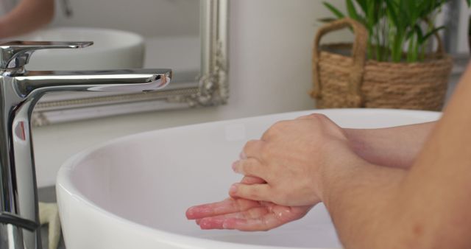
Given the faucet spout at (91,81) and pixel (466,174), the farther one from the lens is the faucet spout at (91,81).
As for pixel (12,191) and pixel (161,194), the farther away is pixel (161,194).
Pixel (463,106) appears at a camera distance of 77.7 centimetres.
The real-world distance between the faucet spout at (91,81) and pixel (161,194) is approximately 34.2 centimetres.
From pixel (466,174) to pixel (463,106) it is 5.1 centimetres.
